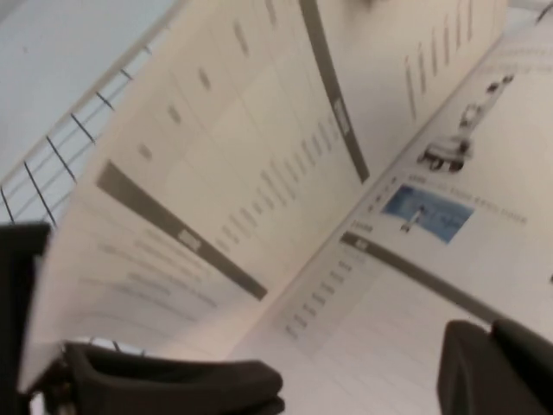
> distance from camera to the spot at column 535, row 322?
about 23.0cm
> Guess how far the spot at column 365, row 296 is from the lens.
about 27.3cm
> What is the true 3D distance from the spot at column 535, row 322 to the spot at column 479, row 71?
about 17.3cm
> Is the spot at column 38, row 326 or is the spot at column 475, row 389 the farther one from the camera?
the spot at column 38, row 326
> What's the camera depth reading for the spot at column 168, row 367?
about 17.6cm
